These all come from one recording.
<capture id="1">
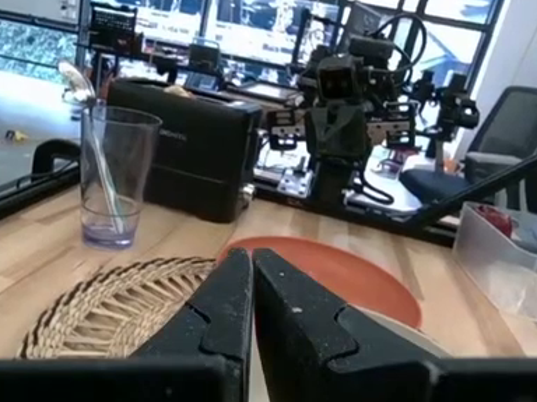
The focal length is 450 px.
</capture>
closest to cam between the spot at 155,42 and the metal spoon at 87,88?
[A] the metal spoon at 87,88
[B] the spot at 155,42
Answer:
A
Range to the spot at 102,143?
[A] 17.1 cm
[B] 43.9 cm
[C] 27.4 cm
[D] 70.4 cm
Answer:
B
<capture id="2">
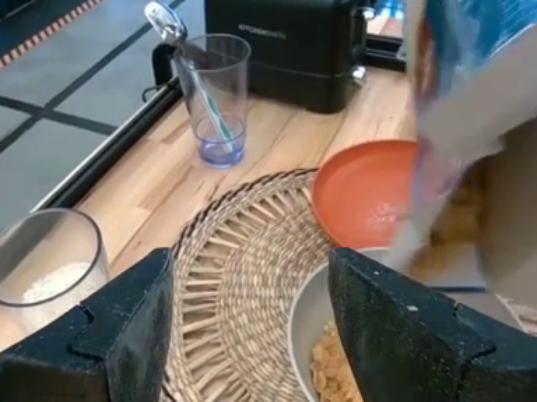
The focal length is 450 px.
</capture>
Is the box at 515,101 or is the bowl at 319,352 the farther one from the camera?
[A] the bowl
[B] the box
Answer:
A
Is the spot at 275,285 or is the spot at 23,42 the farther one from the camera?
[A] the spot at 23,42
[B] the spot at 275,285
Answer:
A
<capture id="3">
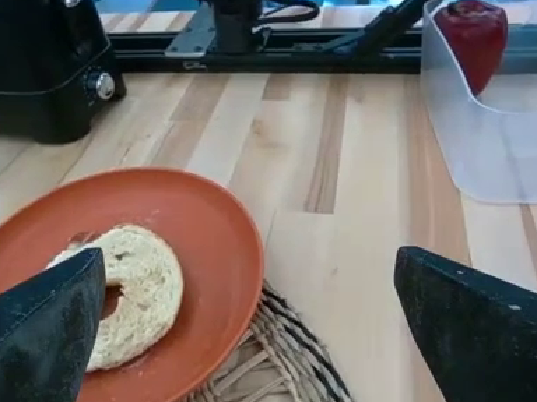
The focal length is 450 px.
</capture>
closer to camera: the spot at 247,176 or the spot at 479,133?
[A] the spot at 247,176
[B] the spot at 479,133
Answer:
B
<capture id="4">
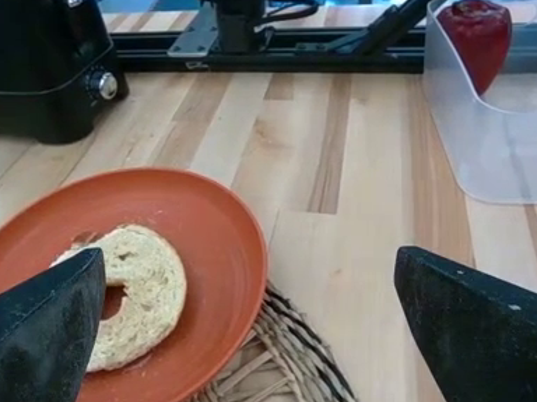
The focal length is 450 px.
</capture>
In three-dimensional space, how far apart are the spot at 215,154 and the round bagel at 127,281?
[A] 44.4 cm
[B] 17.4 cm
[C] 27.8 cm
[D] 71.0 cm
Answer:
B
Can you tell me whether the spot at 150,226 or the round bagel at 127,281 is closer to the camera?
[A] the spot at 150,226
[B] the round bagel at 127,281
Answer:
B
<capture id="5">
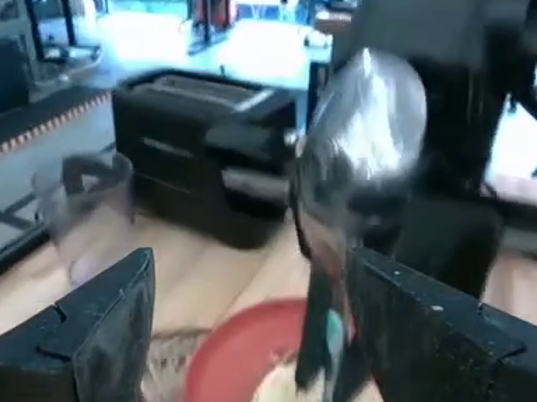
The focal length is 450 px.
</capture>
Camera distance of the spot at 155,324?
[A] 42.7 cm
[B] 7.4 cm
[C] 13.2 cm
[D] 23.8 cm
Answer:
A
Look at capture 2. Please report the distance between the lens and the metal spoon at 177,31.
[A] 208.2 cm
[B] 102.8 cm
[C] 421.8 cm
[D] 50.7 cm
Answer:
D
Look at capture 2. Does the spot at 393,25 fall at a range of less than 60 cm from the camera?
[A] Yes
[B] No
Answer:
B
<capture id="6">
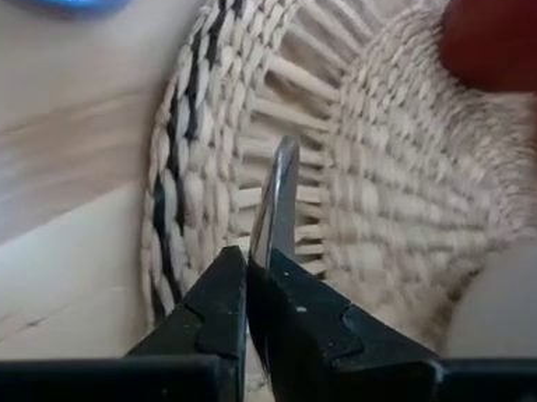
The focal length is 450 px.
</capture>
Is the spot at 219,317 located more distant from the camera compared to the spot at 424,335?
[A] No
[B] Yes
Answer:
A
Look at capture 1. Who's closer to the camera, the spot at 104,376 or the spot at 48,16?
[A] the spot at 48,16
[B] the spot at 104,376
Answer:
B
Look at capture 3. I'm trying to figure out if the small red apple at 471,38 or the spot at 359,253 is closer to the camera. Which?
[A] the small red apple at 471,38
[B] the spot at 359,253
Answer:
B
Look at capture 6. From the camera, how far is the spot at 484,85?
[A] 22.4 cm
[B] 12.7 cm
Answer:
A
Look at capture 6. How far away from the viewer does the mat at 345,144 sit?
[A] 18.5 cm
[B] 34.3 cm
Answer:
A
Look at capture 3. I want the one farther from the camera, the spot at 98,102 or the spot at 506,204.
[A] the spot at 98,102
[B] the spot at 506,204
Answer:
A
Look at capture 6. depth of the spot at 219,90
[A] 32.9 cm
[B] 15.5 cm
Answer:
B
